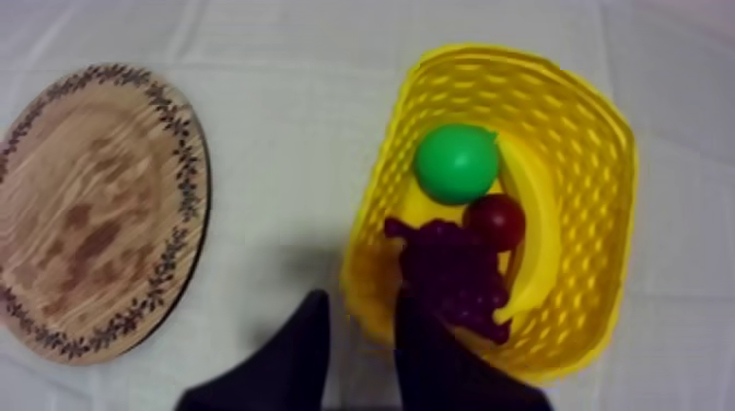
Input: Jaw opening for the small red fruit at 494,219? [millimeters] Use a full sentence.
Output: The small red fruit at 494,219 has a width of 46 millimeters.
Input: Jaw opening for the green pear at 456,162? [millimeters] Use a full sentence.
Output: The green pear at 456,162 has a width of 65 millimeters.
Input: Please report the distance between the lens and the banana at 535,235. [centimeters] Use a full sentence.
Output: Seen from the camera, the banana at 535,235 lies at a depth of 31.4 centimeters.
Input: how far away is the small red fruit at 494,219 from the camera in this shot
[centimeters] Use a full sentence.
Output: Seen from the camera, the small red fruit at 494,219 lies at a depth of 30.1 centimeters.
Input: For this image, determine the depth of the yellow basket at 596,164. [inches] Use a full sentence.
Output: The yellow basket at 596,164 sits 12.0 inches from the camera.
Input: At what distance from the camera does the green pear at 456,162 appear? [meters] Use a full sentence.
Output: The green pear at 456,162 appears at a camera distance of 0.296 meters.
